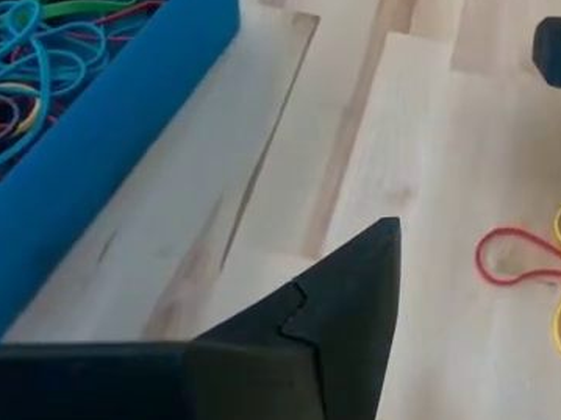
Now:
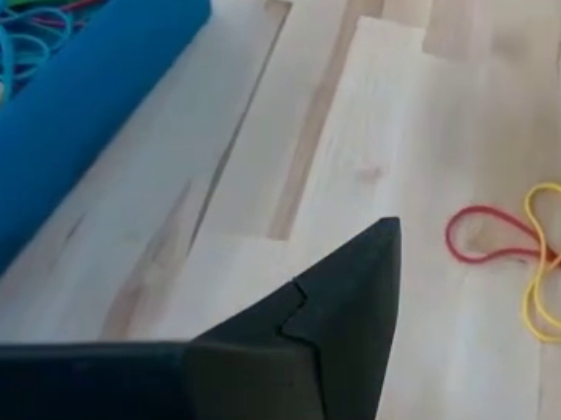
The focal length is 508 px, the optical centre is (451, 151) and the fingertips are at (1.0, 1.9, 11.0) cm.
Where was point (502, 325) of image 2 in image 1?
[532, 347]
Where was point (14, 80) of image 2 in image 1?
[52, 96]
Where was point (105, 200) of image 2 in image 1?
[138, 217]
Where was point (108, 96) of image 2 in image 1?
[143, 112]
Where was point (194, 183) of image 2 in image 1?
[225, 200]
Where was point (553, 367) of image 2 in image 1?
out of view
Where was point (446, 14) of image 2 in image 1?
[473, 29]
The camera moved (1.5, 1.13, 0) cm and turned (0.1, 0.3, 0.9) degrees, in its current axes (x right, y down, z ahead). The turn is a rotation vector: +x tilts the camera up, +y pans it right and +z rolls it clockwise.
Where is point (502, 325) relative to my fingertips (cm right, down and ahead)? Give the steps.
Match in image 1: (532, 347)
Lens distortion: small
Without the rotation = (532, 347) rotated by (-0.1, -0.3, -0.9) degrees = (532, 347)
Shift in x = 532 − 502 = 30 px
Pixels from centre = 532 − 451 = 81 px
Depth = (focal length × move right − pixels from centre × move ahead) / shift = (508 × 1.5 − 81 × 0) / 30 = (762 − 0) / 30 = 762 / 30 = 25.4 cm
Right of the camera = (x − centre x) × depth / focal length = (502 − 451) × 25.4 / 508 = 2.5 cm
Down from the camera = (y − centre y) × depth / focal length = (325 − 151) × 25.4 / 508 = 8.7 cm
From the fingertips = (right, down, depth) − fingertips = (2.5, 8.7, 25.4) − (1.0, 1.9, 11.0) = (1.5, 6.8, 14.4) cm
Is that point where the fingertips would close? no
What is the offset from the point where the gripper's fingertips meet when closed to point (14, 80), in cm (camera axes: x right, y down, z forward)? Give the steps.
Match in image 1: (52, 96)
Lens distortion: small
Without the rotation = (52, 96) rotated by (-0.1, -0.3, -0.9) degrees = (47, 103)
Shift in x = 47 − 14 = 33 px
Pixels from centre = 47 − 451 = -404 px
Depth = (focal length × move right − pixels from centre × move ahead) / shift = (508 × 1.5 − (-404) × 0) / 33 = (762 − 0) / 33 = 762 / 33 = 23.1 cm
Right of the camera ≈ -20.1 cm
Down from the camera ≈ -3.3 cm
From the fingertips = (right, down, depth) − fingertips = (-20.1, -3.3, 23.1) − (1.0, 1.9, 11.0) = (-21.1, -5.2, 12.1) cm
Is that point where the fingertips would close? no
